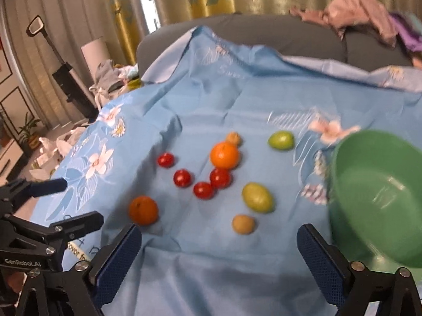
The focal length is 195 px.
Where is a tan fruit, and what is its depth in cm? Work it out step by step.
Location: (243, 223)
Edges: (231, 224), (256, 224)
Size in the image = 256 - 231 = 25 px
Physical size ≈ 2.9 cm
Distance = focal length * physical size / size in the image = 195 * 2.9 / 25 = 22.6 cm
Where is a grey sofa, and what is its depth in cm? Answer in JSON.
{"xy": [267, 32], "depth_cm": 48.9}
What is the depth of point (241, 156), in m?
0.33
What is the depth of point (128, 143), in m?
0.40
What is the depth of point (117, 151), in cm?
38.2
